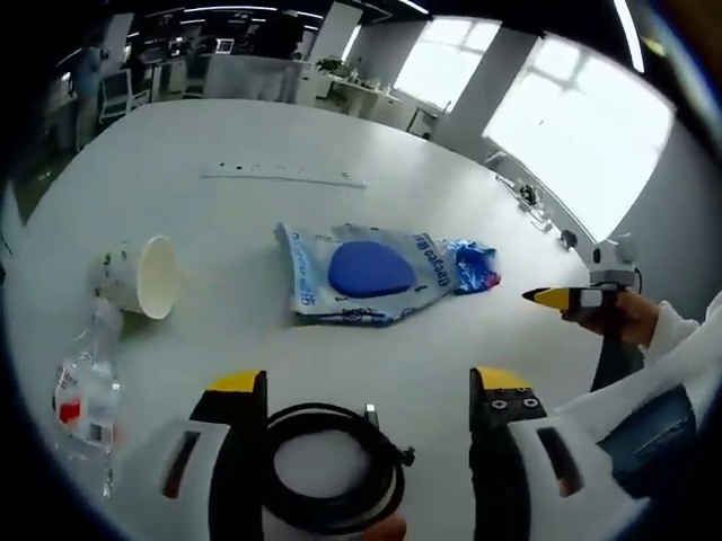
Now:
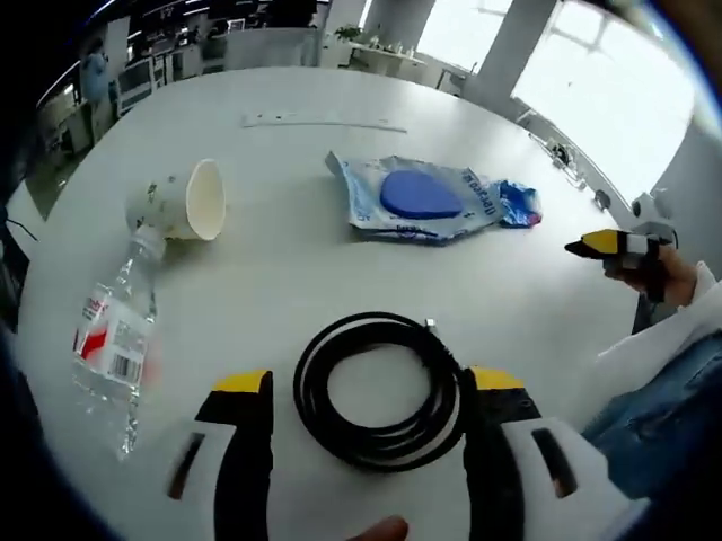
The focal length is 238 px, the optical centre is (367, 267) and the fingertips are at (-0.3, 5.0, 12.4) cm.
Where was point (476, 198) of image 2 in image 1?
[430, 268]
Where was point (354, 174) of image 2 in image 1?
[304, 247]
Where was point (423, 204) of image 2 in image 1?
[372, 281]
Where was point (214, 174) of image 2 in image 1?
[165, 251]
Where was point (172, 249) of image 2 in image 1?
[129, 320]
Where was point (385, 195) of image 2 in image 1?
[333, 273]
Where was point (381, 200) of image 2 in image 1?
[329, 278]
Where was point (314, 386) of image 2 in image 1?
[263, 464]
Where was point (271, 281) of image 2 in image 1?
[219, 365]
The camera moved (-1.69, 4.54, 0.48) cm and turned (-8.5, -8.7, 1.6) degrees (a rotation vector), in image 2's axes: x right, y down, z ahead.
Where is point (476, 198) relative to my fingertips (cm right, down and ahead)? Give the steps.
In image 1: (430, 268)
Lens distortion: too large to triangulate
Estimated depth ≈ 28.3 cm
Right of the camera ≈ 14.4 cm
Down from the camera ≈ -9.1 cm
From the fingertips = (right, down, depth) − fingertips = (14.4, -9.1, 28.3) − (-0.3, 5.0, 12.4) = (14.7, -14.1, 15.9) cm
Would the fingertips close on that exact spot? no
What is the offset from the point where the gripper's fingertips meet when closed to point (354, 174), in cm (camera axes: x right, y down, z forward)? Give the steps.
In image 1: (304, 247)
Lens distortion: too large to triangulate
Estimated depth ≈ 24.7 cm
Right of the camera ≈ -1.4 cm
Down from the camera ≈ -10.3 cm
From the fingertips = (right, down, depth) − fingertips = (-1.4, -10.3, 24.7) − (-0.3, 5.0, 12.4) = (-1.1, -15.3, 12.3) cm
Would the fingertips close on that exact spot? no
